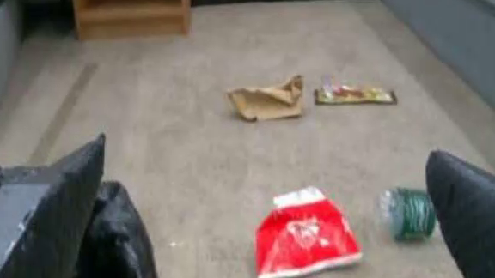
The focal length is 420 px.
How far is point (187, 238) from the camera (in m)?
0.730
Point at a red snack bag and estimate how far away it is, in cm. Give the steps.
Location: (305, 237)
Endpoints: (256, 242), (348, 222)
Apparent size = sqrt((348 - 256)^2 + (242 - 222)^2) = 94 px
Real size: about 15.1 cm
Distance from the camera = focal length * real size / apparent size = 420 * 15.1 / 94 = 67.5 cm
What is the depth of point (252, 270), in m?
0.669
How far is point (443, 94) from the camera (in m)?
1.117
